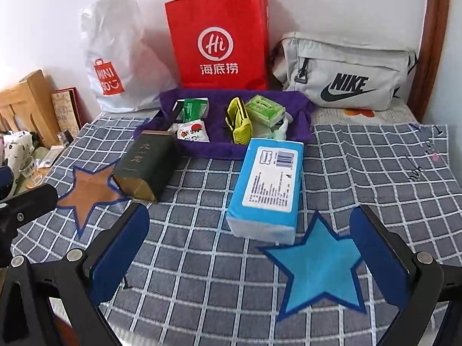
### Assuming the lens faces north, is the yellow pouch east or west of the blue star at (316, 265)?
west

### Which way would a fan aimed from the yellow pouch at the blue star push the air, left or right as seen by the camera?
right

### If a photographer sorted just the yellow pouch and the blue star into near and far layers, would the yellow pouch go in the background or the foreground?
the background

